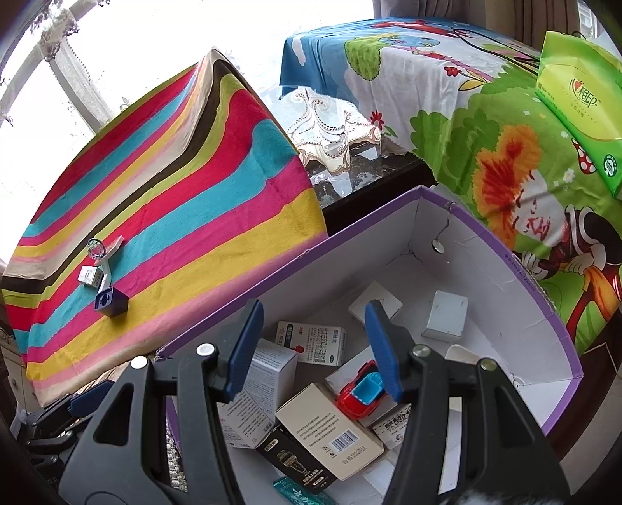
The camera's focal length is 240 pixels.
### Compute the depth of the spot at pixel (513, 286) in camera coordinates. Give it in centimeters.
Around 15 centimetres

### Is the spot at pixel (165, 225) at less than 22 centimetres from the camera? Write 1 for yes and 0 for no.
0

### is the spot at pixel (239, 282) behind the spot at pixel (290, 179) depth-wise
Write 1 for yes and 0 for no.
0

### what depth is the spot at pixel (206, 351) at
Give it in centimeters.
Around 7 centimetres

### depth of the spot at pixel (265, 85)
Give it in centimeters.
Around 56 centimetres

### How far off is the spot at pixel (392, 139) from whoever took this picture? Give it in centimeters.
Around 30 centimetres

